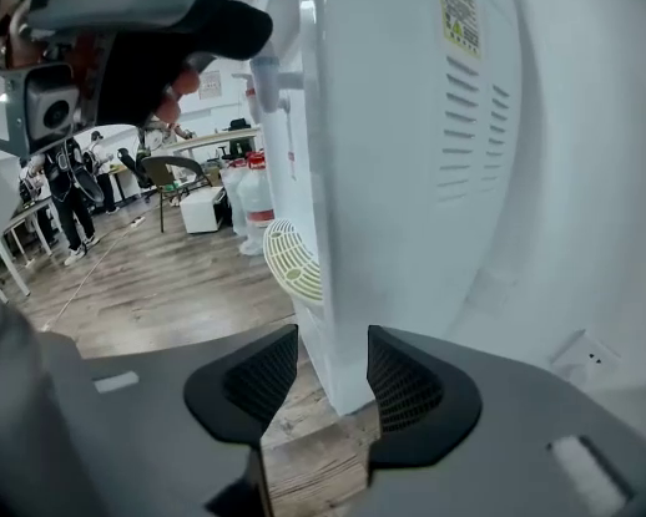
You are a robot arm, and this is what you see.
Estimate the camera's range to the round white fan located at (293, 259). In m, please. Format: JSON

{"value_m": 0.242}

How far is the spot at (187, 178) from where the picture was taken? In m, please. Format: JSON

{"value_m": 1.361}

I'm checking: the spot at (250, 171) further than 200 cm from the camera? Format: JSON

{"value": false}

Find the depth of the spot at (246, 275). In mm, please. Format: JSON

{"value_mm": 889}

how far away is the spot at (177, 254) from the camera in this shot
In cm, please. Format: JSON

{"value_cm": 107.8}

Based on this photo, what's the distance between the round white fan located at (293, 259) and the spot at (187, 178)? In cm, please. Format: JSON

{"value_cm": 174.7}

